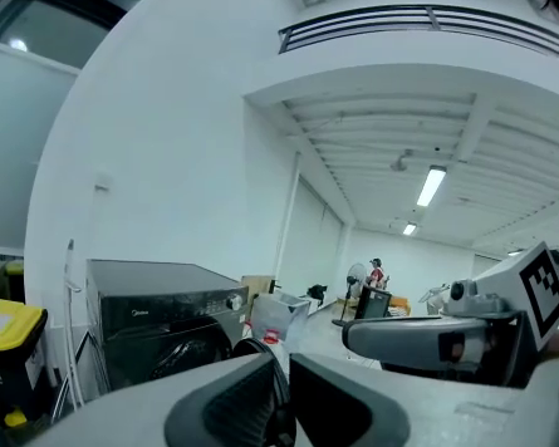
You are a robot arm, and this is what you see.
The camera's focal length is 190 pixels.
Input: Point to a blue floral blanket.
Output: Not in the image.
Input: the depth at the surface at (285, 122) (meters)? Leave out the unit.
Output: 2.10
